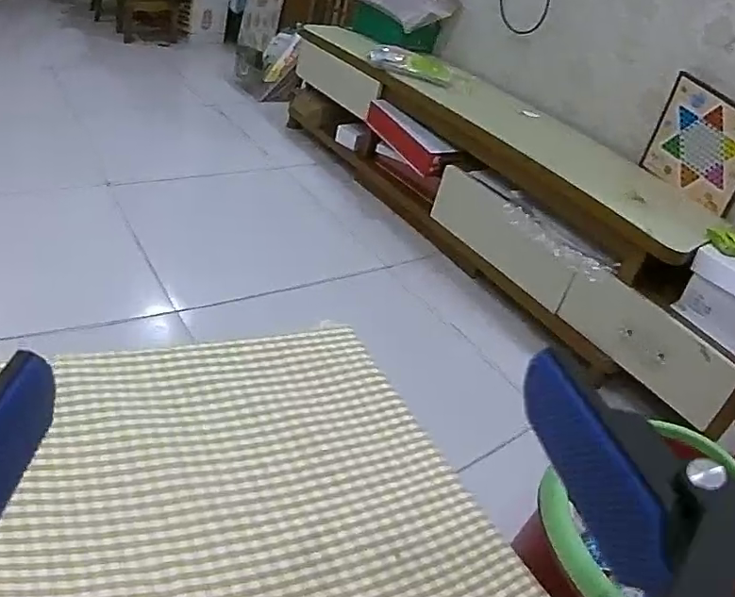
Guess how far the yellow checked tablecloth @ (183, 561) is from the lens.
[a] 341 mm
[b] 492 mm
a
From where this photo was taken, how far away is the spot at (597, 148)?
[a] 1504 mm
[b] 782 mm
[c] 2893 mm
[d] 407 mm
a
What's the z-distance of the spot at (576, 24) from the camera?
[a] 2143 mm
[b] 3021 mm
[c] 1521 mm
c
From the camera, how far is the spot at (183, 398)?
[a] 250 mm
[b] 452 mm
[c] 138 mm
b
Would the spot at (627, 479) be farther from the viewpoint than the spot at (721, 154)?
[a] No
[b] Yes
a
